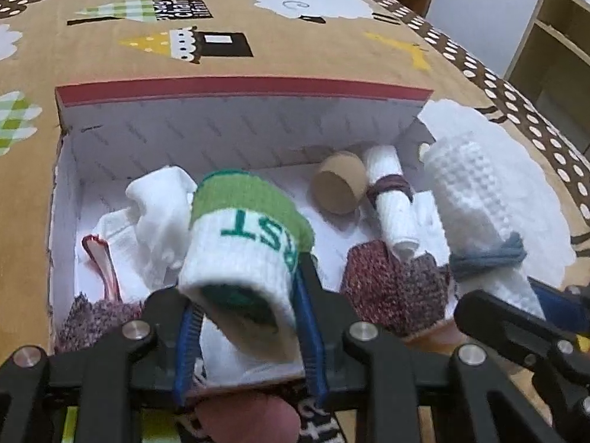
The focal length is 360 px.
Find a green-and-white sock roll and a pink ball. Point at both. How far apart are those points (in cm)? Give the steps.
Green-and-white sock roll: at (251, 235), depth ~ 9.8 cm
Pink ball: at (254, 425), depth ~ 13.8 cm
Gap across the image ~ 10.1 cm
Depth gap = 13.8 - 9.8 = 4.0 cm
Total distance = sqrt(gap across the image**2 + depth gap**2) = sqrt(10.1**2 + 4.0**2) = 10.9 cm
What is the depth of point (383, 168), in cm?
26.1
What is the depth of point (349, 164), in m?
0.256
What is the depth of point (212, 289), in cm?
8.7
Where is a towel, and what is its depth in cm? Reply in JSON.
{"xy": [395, 213], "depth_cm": 22.8}
